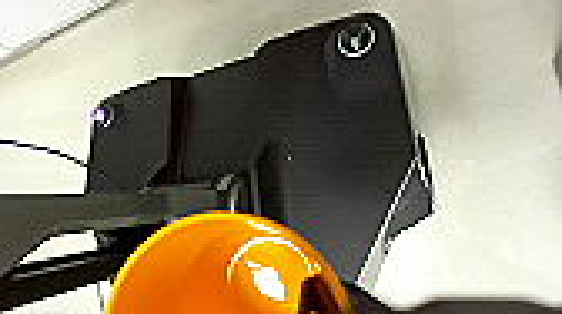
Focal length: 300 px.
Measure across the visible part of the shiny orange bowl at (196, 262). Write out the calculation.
Real size ≈ 9.0 cm
Opposite edges: (125, 262), (326, 262)
Size in the image = 326 − 125 = 201 px
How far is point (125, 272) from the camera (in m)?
0.136
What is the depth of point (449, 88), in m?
0.655
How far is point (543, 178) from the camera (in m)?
0.589
